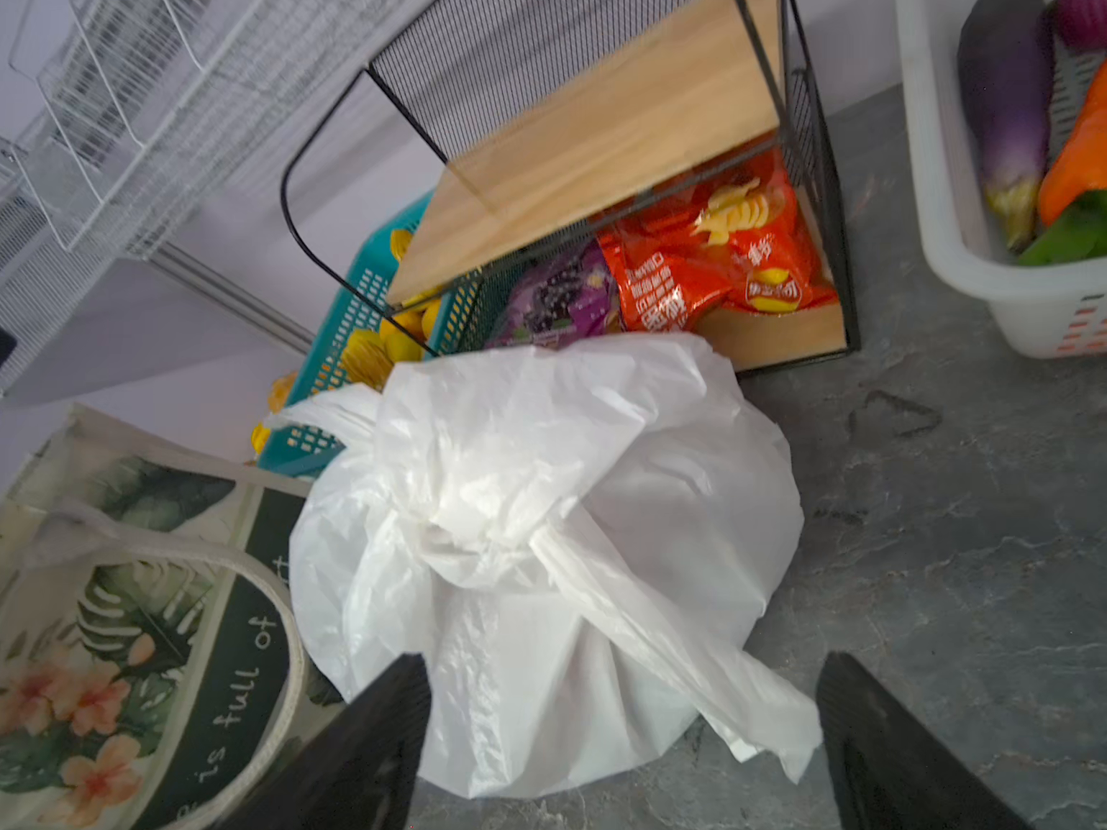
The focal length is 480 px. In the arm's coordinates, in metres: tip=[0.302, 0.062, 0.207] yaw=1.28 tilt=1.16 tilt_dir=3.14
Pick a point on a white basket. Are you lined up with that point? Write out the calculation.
White basket: at (1068, 320)
Going straight down, the gripper lands at: (757, 710)
Gap right in the picture ≈ 0.139 m
Gap up in the picture ≈ 0.132 m
Picture right, in the arm's axes = (cos(yaw), sin(yaw)) = (cos(1.28), sin(1.28)) = (0.287, 0.958)
Picture up, in the arm's axes = (-sin(yaw), cos(yaw)) = (-0.958, 0.287)
Move = gap right × picture right + gap up × picture up = 0.139 × (0.287, 0.958) + 0.132 × (-0.958, 0.287) = (-0.087, 0.171) m
Target = tip + move = (0.302, 0.062) + (-0.087, 0.171) = (0.215, 0.233) m
Length of the move = √((-0.087)² + 0.171²) = 0.192 m
Lined up (within 0.02 m)? 0.192 ≥ 0.02, so no
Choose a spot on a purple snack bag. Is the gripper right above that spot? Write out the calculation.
Purple snack bag: at (565, 299)
Going straight down, the gripper lands at: (757, 710)
Gap right in the picture ≈ -0.130 m
Gap up in the picture ≈ 0.277 m
Picture right, in the arm's axes = (cos(yaw), sin(yaw)) = (cos(1.28), sin(1.28)) = (0.287, 0.958)
Picture up, in the arm's axes = (-sin(yaw), cos(yaw)) = (-0.958, 0.287)
Move = gap right × picture right + gap up × picture up = -0.130 × (0.287, 0.958) + 0.277 × (-0.958, 0.287) = (-0.303, -0.045) m
Target = tip + move = (0.302, 0.062) + (-0.303, -0.045) = (-0.001, 0.017) m
Length of the move = √((-0.303)² + (-0.045)²) = 0.306 m
Lined up (within 0.02 m)? 0.306 ≥ 0.02, so no
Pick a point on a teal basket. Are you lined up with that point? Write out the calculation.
Teal basket: at (459, 320)
Going straight down, the gripper lands at: (757, 710)
Gap right in the picture ≈ -0.239 m
Gap up in the picture ≈ 0.298 m
Picture right, in the arm's axes = (cos(yaw), sin(yaw)) = (cos(1.28), sin(1.28)) = (0.287, 0.958)
Picture up, in the arm's axes = (-sin(yaw), cos(yaw)) = (-0.958, 0.287)
Move = gap right × picture right + gap up × picture up = -0.239 × (0.287, 0.958) + 0.298 × (-0.958, 0.287) = (-0.354, -0.143) m
Target = tip + move = (0.302, 0.062) + (-0.354, -0.143) = (-0.052, -0.081) m
Length of the move = √((-0.354)² + (-0.143)²) = 0.382 m
Lined up (within 0.02 m)? 0.382 ≥ 0.02, so no
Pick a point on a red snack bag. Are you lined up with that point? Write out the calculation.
Red snack bag: at (718, 245)
Going straight down, the gripper lands at: (757, 710)
Gap right in the picture ≈ -0.004 m
Gap up in the picture ≈ 0.273 m
Picture right, in the arm's axes = (cos(yaw), sin(yaw)) = (cos(1.28), sin(1.28)) = (0.287, 0.958)
Picture up, in the arm's axes = (-sin(yaw), cos(yaw)) = (-0.958, 0.287)
Move = gap right × picture right + gap up × picture up = -0.004 × (0.287, 0.958) + 0.273 × (-0.958, 0.287) = (-0.263, 0.075) m
Target = tip + move = (0.302, 0.062) + (-0.263, 0.075) = (0.039, 0.137) m
Length of the move = √((-0.263)² + 0.075²) = 0.273 m
Lined up (within 0.02 m)? 0.273 ≥ 0.02, so no
